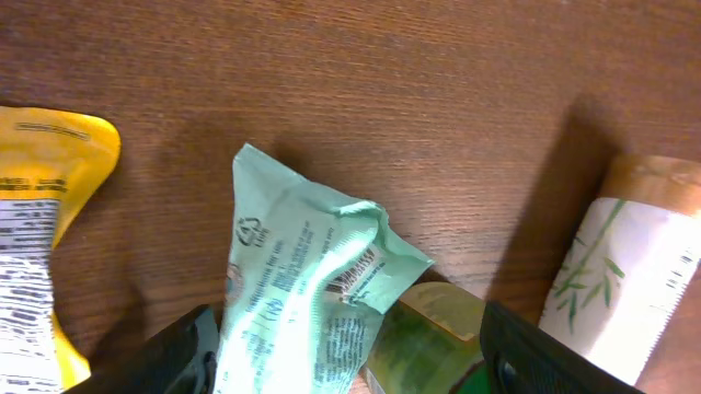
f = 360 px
**Question:** Which direction, right or left, would you tug the yellow packet at pixel <59, 146> to get it farther from the middle of the image?
**Answer:** left

**Question:** Setting something down next to the yellow packet at pixel <59, 146> but not between the yellow packet at pixel <59, 146> and the pale green packet at pixel <324, 267>, which side of the yellow packet at pixel <59, 146> should it go, left or right?
**Answer:** left

